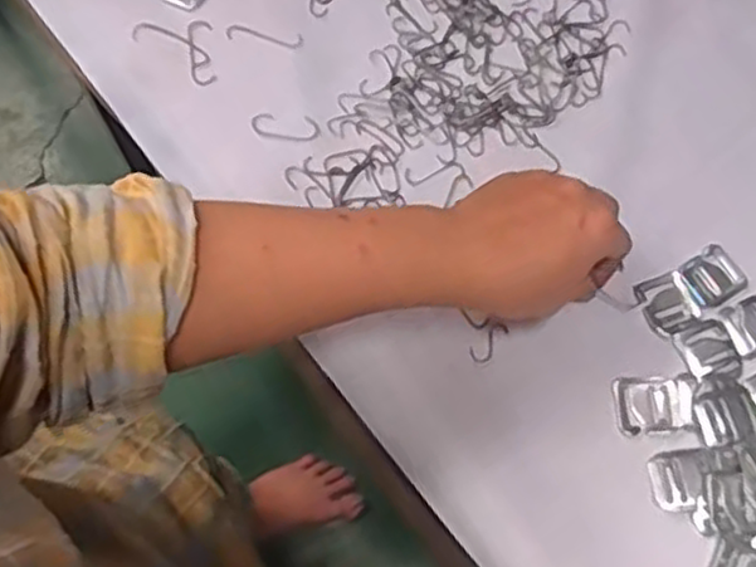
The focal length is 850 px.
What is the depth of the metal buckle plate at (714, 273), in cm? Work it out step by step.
Edges: (683, 298), (734, 263)
Actual size: about 3.6 cm
Size in the image = sqrt((734 - 683)^2 + (298 - 263)^2) = 62 px
Depth = focal length * actual size / size in the image = 850 * 3.6 / 62 = 49.4 cm
